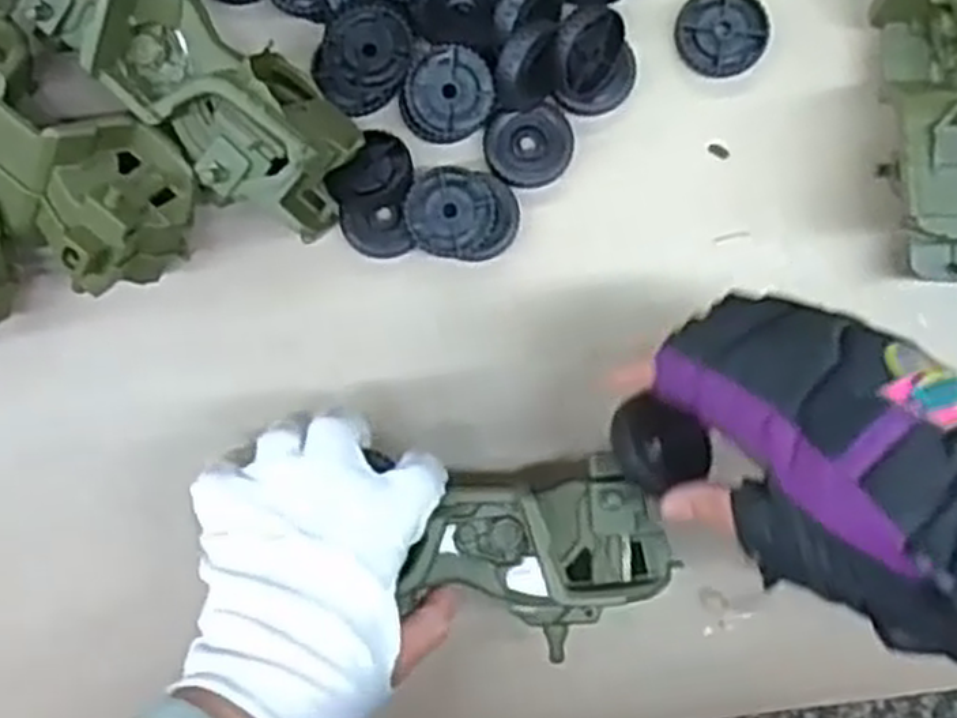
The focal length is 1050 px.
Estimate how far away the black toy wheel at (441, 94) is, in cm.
52.1
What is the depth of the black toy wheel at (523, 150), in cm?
52.7
